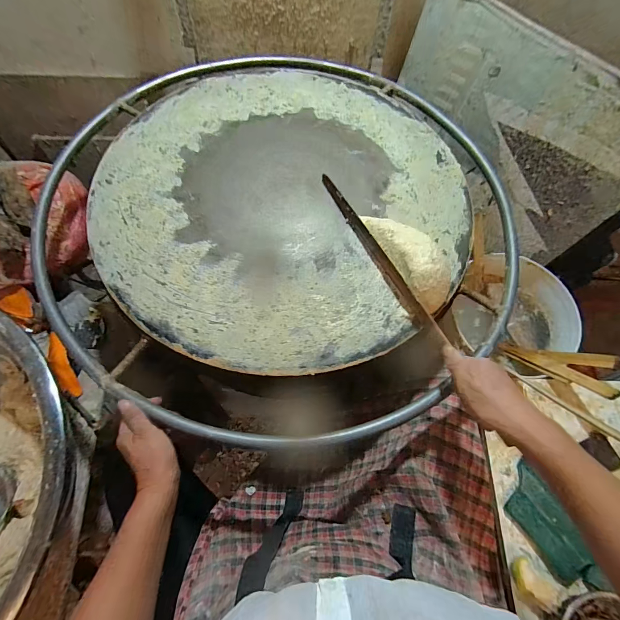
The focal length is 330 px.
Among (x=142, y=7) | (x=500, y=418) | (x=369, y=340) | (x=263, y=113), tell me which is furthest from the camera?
(x=142, y=7)

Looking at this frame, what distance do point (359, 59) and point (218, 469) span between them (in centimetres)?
132.4

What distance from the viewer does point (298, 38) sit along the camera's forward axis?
0.826 metres

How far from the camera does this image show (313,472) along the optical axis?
0.590m

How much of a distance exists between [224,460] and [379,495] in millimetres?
832

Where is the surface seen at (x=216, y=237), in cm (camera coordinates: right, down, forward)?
(-14.9, -11.4, 52.1)

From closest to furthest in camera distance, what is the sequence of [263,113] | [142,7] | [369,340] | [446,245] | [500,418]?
1. [500,418]
2. [369,340]
3. [446,245]
4. [263,113]
5. [142,7]

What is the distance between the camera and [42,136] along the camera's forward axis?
38.39 inches

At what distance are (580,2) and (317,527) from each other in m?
1.266

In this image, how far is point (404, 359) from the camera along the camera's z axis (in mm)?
618

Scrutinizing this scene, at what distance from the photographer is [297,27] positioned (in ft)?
2.639

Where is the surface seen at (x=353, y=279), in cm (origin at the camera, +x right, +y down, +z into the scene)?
(6.6, -4.6, 50.4)

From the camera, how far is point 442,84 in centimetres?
82.8

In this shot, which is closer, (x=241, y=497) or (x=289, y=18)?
(x=241, y=497)

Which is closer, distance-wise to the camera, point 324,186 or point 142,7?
point 324,186

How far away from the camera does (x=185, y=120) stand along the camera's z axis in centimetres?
62.0

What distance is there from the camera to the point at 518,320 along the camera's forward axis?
77.4 centimetres

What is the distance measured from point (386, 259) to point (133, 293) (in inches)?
14.90

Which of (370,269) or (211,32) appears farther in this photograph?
(211,32)

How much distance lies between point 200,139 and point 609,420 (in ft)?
3.099

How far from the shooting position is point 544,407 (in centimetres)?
64.5

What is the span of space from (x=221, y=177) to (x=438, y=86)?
0.636 m

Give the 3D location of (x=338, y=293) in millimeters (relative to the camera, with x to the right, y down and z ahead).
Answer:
(43, -24, 493)
